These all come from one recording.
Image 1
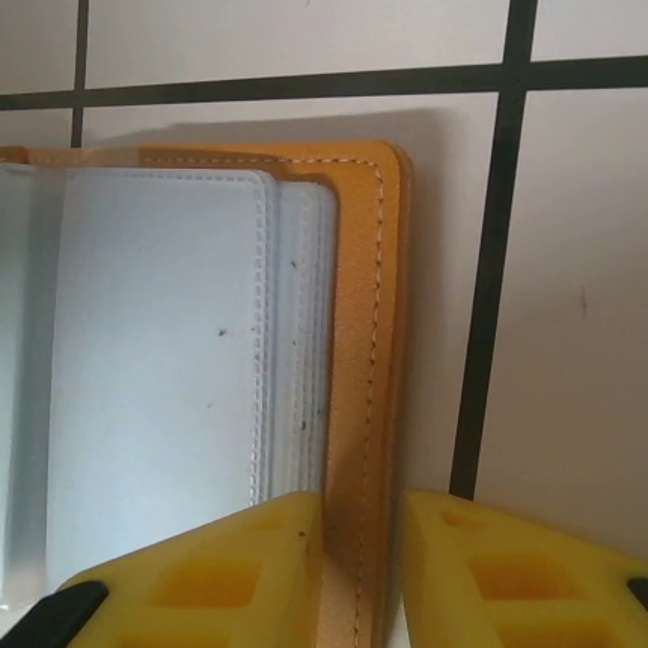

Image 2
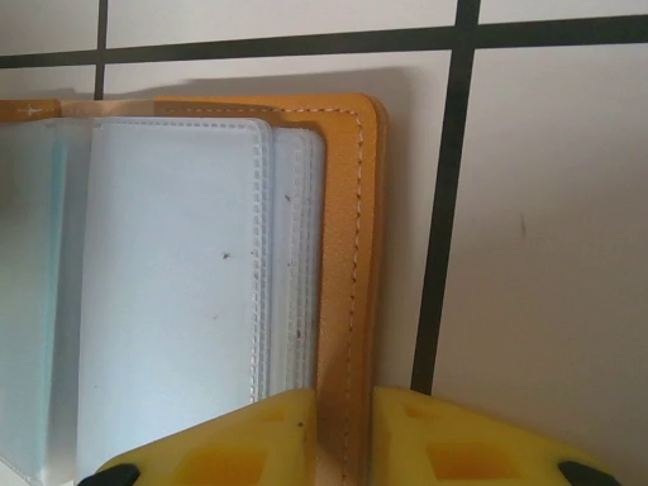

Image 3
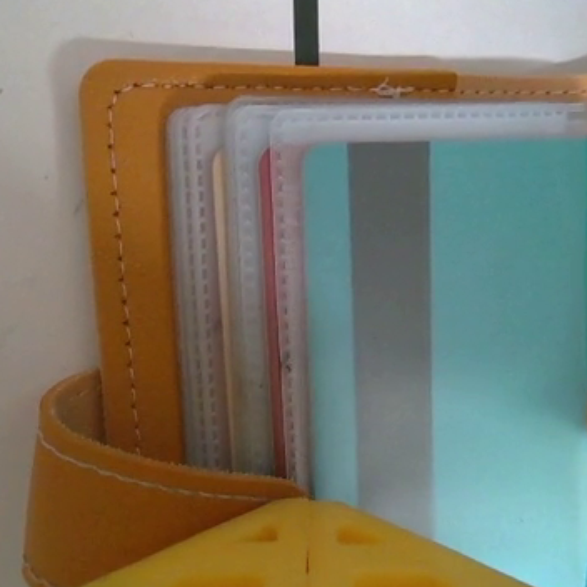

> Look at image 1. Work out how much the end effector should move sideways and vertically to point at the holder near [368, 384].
right by 0.0 centimeters, then up by 2.0 centimeters
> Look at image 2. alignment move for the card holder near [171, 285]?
left by 3.6 centimeters, then up by 1.5 centimeters
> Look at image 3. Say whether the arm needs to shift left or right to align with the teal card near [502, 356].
right
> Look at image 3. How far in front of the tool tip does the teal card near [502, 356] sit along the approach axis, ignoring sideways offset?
1.6 centimeters
